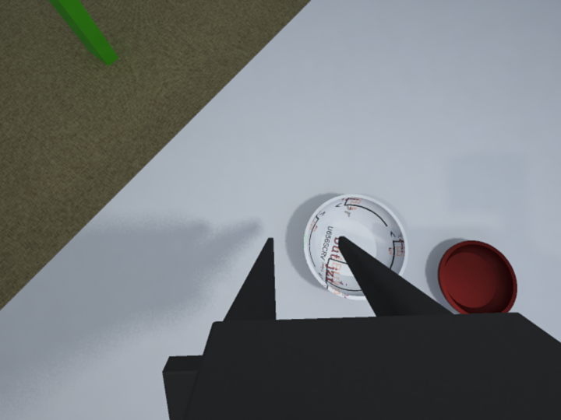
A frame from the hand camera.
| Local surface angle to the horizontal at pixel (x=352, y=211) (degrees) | 39 |
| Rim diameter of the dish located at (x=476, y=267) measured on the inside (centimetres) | 7 |
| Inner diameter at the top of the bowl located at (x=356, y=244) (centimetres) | 9 |
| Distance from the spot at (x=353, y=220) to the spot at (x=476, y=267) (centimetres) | 14 |
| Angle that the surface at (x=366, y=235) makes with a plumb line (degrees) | 89 |
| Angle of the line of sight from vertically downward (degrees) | 14 |
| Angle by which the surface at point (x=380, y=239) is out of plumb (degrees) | 55 |
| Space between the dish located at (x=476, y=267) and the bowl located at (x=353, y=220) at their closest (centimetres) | 4 |
